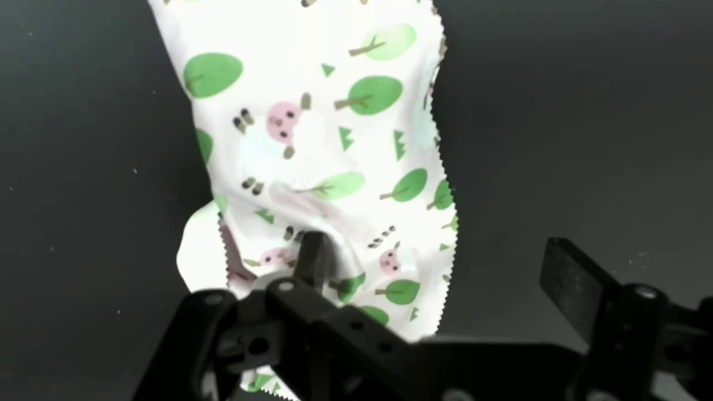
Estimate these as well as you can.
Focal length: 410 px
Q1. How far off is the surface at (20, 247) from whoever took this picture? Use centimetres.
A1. 17.7

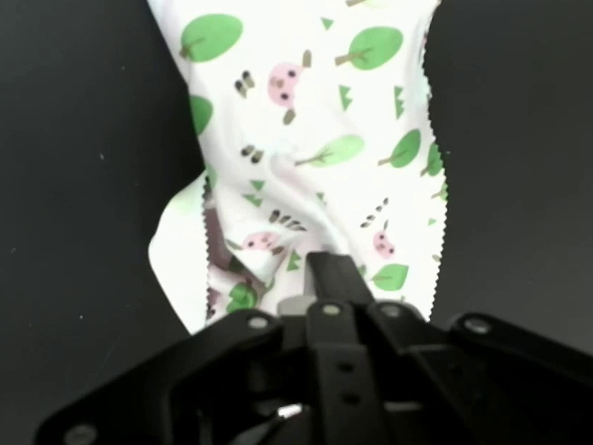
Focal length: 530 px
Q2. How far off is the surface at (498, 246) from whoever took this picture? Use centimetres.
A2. 24.6

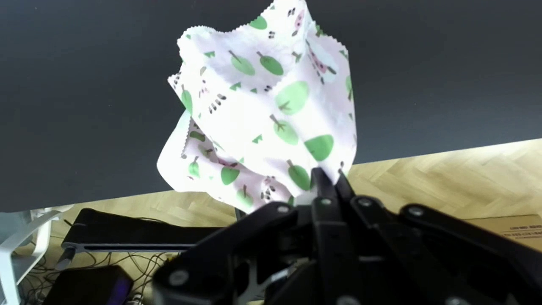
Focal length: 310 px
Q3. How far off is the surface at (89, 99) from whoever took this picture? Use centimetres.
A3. 47.0

